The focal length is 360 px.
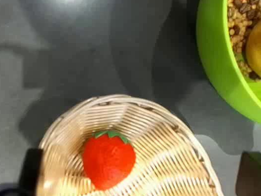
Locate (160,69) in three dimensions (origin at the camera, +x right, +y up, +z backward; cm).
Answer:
(2.8, 2.7, -36.3)

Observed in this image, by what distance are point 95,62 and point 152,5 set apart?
7.9cm

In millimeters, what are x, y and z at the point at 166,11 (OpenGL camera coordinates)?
(33, 83, -366)

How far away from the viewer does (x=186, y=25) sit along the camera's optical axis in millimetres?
373

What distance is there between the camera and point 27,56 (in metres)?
0.317

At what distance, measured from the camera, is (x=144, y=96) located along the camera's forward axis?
35.5 centimetres

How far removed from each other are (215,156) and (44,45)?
20.3 centimetres

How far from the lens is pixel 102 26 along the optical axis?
0.343 m

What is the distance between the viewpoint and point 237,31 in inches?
14.47

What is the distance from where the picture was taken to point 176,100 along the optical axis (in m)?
0.368

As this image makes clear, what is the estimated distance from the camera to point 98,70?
341 millimetres

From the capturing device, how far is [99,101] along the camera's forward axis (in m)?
0.282

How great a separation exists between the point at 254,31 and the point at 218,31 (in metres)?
0.086

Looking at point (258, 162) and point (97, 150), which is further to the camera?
point (97, 150)

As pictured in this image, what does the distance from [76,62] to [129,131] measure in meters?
0.081

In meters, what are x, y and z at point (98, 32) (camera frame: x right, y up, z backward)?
(-0.030, 0.061, -0.342)

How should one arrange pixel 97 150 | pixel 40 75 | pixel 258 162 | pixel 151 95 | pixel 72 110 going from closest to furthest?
pixel 258 162 → pixel 72 110 → pixel 97 150 → pixel 40 75 → pixel 151 95

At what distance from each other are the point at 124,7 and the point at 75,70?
0.249 feet

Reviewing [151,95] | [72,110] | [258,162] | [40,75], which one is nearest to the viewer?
[258,162]

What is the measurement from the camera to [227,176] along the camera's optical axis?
385 mm

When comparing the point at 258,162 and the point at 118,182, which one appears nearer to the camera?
the point at 258,162

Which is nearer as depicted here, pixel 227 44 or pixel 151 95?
pixel 227 44

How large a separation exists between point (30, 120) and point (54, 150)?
0.170ft
